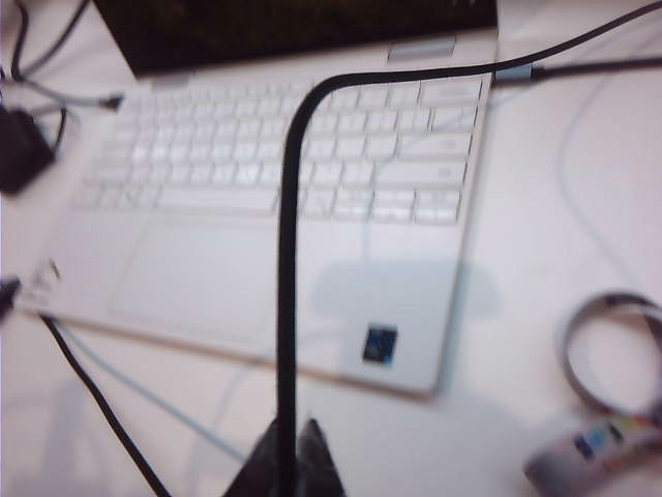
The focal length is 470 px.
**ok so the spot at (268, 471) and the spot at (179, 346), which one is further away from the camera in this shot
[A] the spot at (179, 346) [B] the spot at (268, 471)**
[A] the spot at (179, 346)

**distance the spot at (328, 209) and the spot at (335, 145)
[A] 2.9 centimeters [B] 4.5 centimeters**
[B] 4.5 centimeters

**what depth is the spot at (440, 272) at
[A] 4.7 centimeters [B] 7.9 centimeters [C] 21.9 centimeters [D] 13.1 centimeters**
[C] 21.9 centimeters

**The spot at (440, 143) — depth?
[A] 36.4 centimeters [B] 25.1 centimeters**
[B] 25.1 centimeters

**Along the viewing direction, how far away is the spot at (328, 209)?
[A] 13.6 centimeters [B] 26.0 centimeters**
[B] 26.0 centimeters

